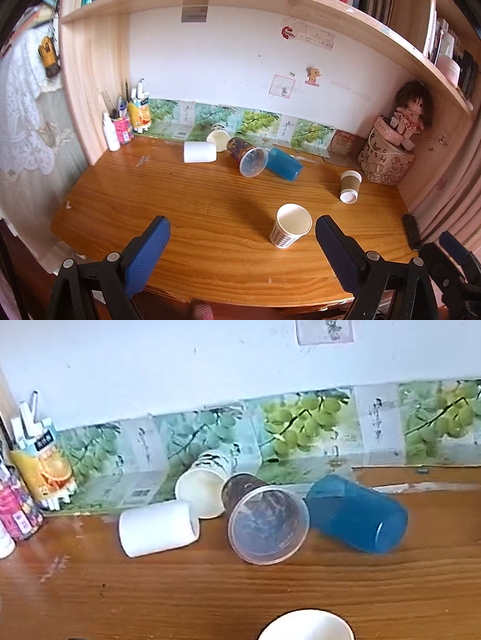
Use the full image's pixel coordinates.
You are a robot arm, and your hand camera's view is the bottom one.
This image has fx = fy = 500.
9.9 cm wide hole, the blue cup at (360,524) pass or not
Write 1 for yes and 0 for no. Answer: 1
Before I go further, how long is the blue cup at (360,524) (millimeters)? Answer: 118 mm
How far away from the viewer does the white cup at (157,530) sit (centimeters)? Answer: 58.7 cm
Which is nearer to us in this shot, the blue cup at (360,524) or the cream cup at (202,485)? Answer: the blue cup
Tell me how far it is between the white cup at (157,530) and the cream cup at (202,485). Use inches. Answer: 3.4 in
